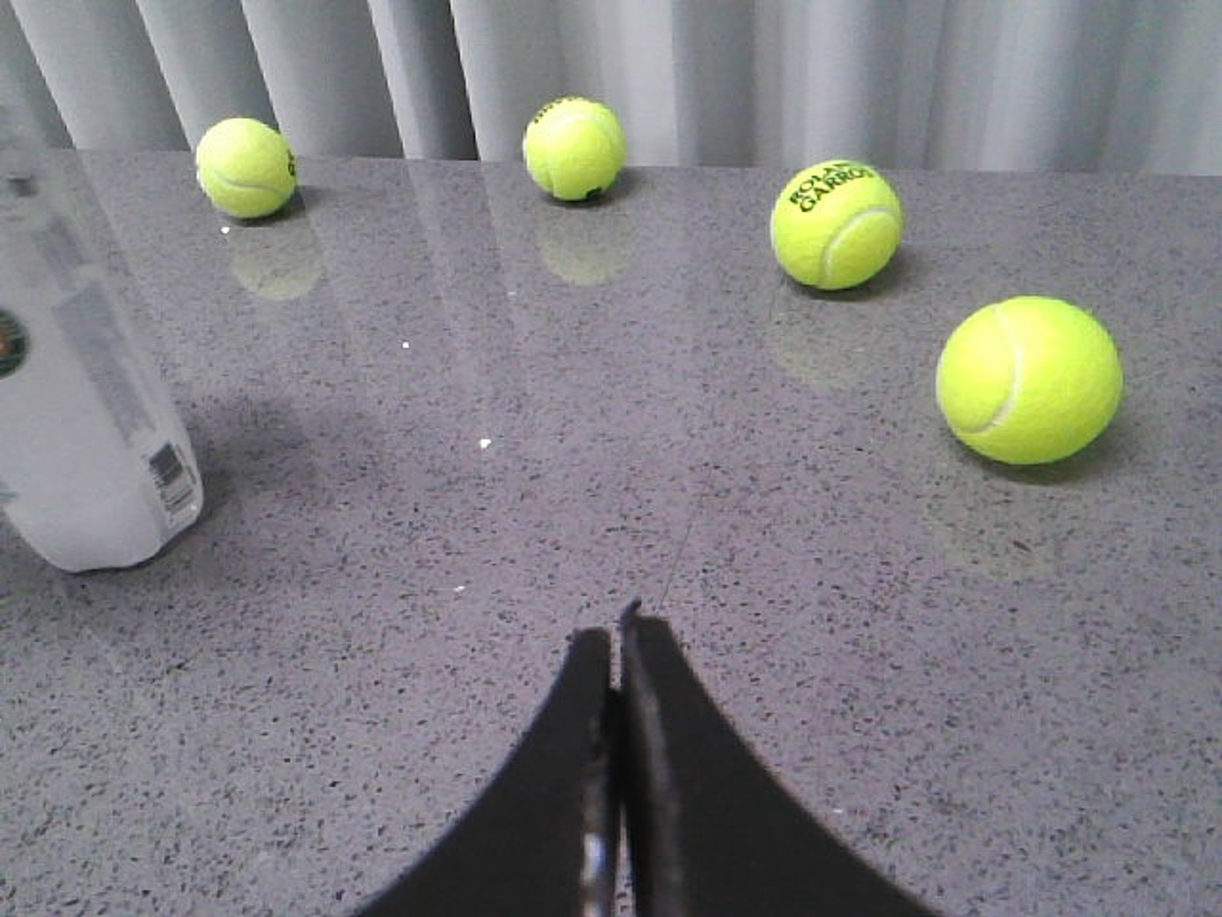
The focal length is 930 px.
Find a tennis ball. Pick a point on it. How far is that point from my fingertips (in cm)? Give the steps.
Where the fingertips would meet: at (624, 692), depth ~ 11.7 cm
Tennis ball: at (1028, 371), depth ~ 34.7 cm
Forward = object depth - fingertip depth = 34.7 - 11.7 = 23.0 cm
Right of the fingertips ~ 15.0 cm
Down from the fingertips ~ -5.7 cm
Distance = sqrt(forward**2 + right**2 + down**2) = sqrt(23.0**2 + 15.0**2 + (-5.7)**2) = 28.0 cm
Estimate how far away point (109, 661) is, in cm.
34.0
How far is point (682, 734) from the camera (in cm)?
8.7
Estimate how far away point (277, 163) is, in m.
0.642
